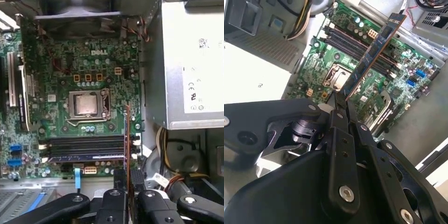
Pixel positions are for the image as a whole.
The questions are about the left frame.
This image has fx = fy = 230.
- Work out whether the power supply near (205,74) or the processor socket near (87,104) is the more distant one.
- Farther: the processor socket
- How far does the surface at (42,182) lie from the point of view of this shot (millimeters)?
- Depth: 399 mm.
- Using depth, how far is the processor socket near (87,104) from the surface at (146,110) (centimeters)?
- ~9.6 cm
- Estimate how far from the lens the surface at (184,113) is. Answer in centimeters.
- Somewhere near 23.7 cm.
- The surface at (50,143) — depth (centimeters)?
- The depth is 37.7 cm.
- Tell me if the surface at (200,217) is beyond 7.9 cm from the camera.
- Yes.
